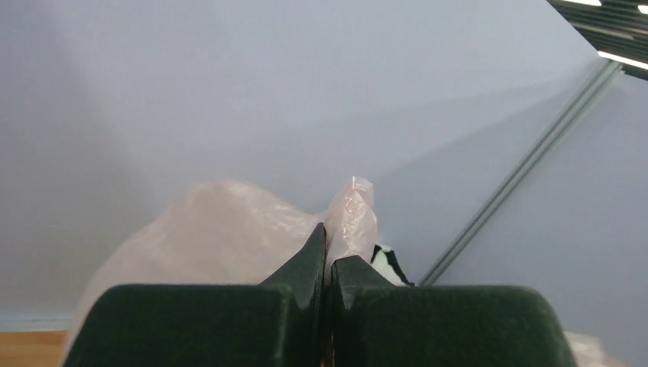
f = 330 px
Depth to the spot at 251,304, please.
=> 33 millimetres.
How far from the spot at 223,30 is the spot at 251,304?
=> 499 millimetres.
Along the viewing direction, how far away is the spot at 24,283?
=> 578 millimetres.
